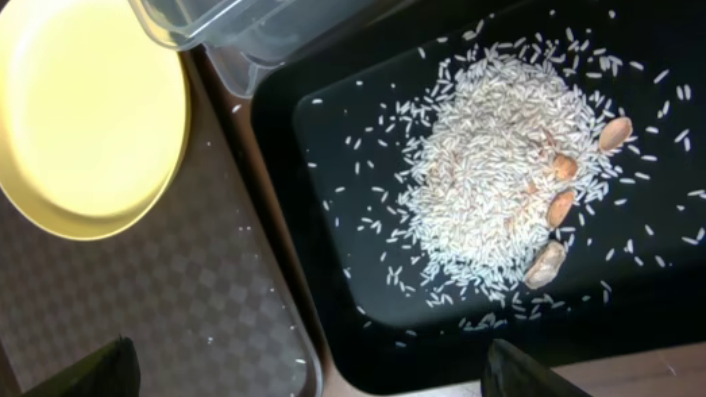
Does moving the yellow plate at (83, 91) to the image centre require decreasing its x-coordinate?
Options: no | yes
no
For someone behind the camera facing the same way, is the black tray at (674, 307) on their left-hand side?
Options: yes | no
no
Is the claim 'the black tray at (674, 307) is not on the right side of the photo' correct?
Options: no | yes
no
